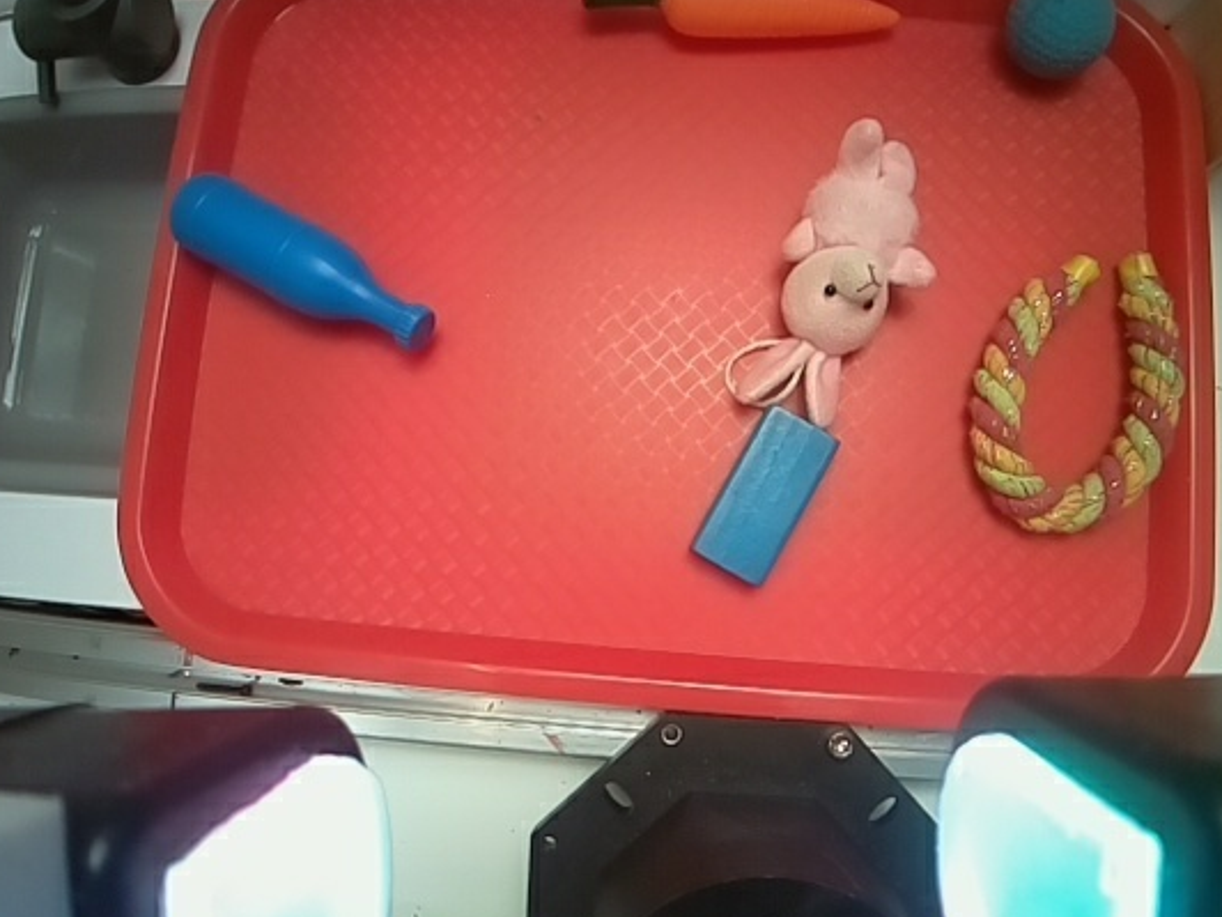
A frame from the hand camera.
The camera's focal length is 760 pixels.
(1) How wide is the blue bottle where the fingers would close on it?
Solution: Maybe 3.4cm.
(2) Let me know the depth of the blue bottle.
Solution: About 31.0cm from the camera.
(3) Quick question, how long is the blue bottle?
Solution: 12.5cm.
